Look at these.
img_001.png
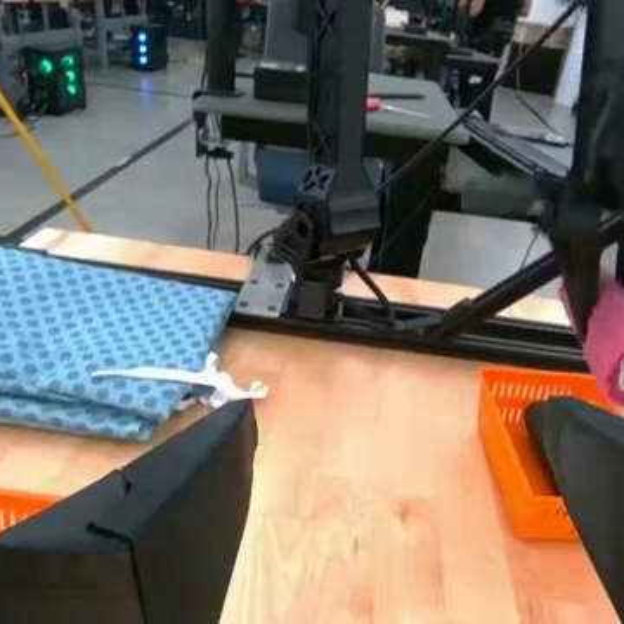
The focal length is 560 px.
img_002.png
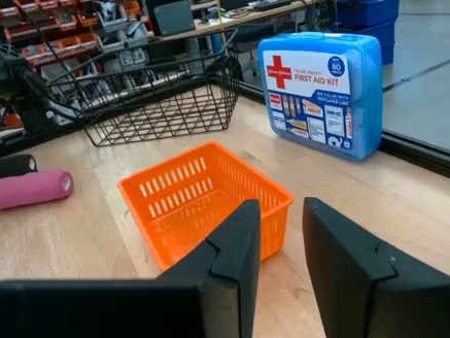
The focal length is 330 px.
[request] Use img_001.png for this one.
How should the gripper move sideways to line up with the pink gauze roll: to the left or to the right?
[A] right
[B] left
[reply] [A]
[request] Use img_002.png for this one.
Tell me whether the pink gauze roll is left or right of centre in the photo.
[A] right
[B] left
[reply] [B]
